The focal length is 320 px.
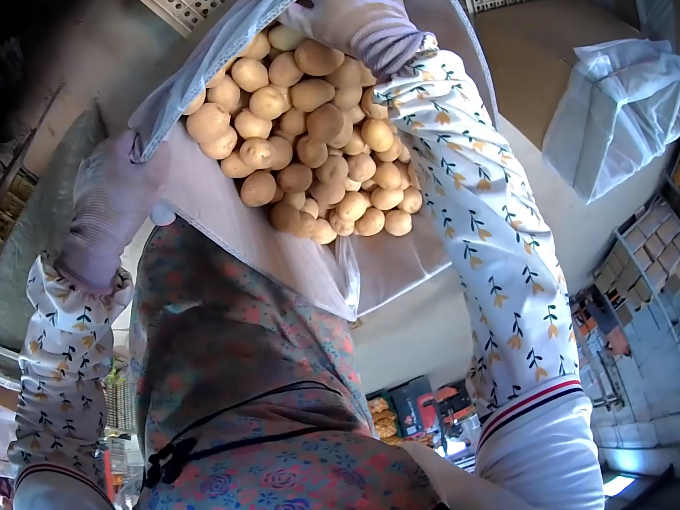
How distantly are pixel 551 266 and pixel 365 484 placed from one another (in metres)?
0.203

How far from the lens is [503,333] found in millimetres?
195

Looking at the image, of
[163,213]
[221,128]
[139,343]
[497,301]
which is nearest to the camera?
[497,301]

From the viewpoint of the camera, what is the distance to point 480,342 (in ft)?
0.720

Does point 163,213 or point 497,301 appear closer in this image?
point 497,301

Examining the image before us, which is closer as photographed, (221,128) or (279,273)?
(221,128)

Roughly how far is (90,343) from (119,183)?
4.92 inches

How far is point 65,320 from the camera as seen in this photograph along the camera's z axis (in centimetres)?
15.8

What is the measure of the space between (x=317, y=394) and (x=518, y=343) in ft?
0.771

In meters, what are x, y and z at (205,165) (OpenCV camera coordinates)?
(-0.157, -0.109, 0.347)

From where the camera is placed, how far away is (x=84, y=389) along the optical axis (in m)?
0.185

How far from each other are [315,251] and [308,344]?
6.40 inches

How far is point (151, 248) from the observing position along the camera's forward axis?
458 millimetres

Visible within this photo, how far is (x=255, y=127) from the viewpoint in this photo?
0.362 m

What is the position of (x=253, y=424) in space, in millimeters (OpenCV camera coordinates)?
(-73, 151, 248)

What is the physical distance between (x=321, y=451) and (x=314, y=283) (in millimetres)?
288

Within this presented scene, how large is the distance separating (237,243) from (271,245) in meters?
0.092

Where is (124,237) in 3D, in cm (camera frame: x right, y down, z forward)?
(-15.3, -1.5, 19.3)

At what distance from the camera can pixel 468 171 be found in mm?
213

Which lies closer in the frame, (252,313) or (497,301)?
(497,301)

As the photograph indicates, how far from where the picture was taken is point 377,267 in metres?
0.549

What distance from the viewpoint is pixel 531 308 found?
0.188 m

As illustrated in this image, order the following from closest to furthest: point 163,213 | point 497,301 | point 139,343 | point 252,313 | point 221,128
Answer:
1. point 497,301
2. point 163,213
3. point 221,128
4. point 139,343
5. point 252,313
